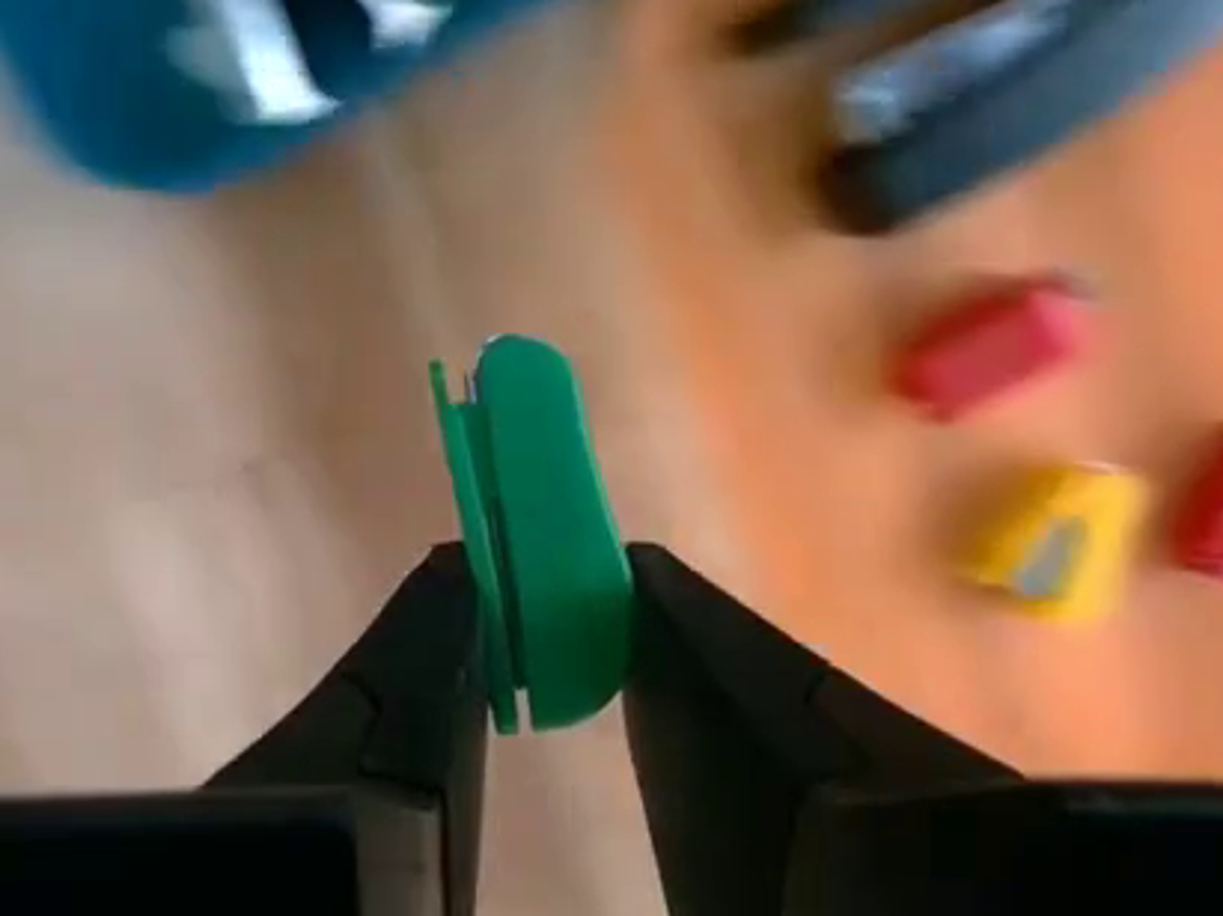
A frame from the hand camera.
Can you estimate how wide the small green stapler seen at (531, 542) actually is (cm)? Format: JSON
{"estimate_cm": 1.5}
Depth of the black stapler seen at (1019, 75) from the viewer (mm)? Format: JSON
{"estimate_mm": 193}
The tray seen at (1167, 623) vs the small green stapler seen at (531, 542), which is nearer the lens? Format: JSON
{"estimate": "small green stapler"}
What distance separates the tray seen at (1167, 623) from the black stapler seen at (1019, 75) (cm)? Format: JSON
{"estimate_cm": 14.9}
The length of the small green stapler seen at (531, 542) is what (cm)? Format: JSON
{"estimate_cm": 4.1}
